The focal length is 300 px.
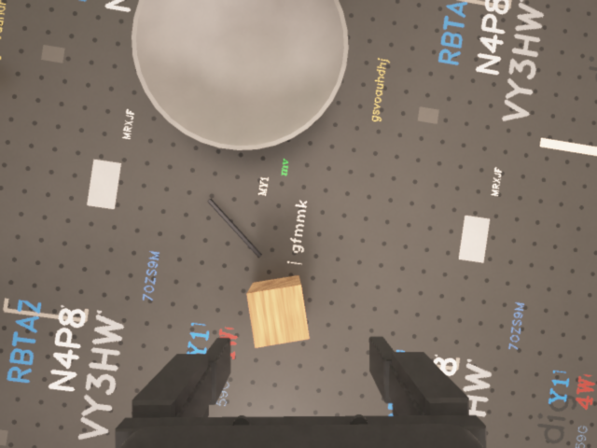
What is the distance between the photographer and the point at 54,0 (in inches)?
9.22

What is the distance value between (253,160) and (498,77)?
0.703ft

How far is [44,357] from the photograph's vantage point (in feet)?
0.770

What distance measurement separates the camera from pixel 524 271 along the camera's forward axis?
0.250m

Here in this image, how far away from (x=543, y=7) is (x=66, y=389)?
1.625 ft

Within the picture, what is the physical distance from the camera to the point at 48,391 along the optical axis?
0.235 metres

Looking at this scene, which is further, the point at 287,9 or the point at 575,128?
the point at 575,128

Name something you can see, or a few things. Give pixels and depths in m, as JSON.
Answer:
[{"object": "block", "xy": [277, 312], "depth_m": 0.204}, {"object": "bowl", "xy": [240, 65], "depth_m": 0.236}]

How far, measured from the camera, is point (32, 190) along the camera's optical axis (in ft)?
0.768

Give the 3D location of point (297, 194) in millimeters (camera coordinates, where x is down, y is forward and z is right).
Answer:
(-24, 242, -1)

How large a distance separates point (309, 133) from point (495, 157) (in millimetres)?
156

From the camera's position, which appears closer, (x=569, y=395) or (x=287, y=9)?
(x=287, y=9)

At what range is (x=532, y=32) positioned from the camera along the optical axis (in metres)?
0.249

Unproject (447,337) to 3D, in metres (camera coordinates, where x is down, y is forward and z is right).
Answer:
(0.094, 0.247, 0.123)

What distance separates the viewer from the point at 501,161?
249 mm

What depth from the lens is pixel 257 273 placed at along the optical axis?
0.791 feet

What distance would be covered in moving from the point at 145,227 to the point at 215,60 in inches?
5.62
